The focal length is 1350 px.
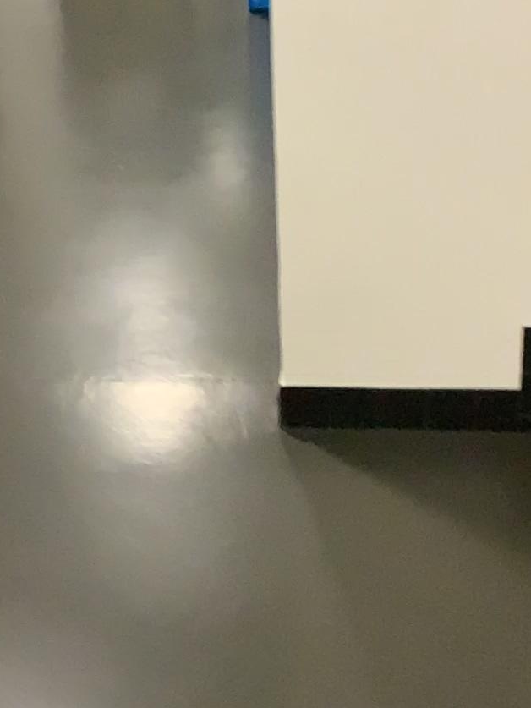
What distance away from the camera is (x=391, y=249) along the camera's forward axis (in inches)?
102

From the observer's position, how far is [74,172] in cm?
428

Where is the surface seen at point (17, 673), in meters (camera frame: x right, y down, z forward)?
(-0.39, 0.50, 2.19)

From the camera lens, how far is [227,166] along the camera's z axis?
4.33 m

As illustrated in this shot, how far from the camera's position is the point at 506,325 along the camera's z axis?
266cm

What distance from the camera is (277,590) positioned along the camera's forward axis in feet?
7.65

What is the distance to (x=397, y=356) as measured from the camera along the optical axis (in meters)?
2.70

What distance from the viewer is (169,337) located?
3.23 meters

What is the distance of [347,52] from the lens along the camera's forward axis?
95.5 inches

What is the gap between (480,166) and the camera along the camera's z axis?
251 cm

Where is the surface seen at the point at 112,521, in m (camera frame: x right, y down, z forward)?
(-0.28, 0.31, 2.54)
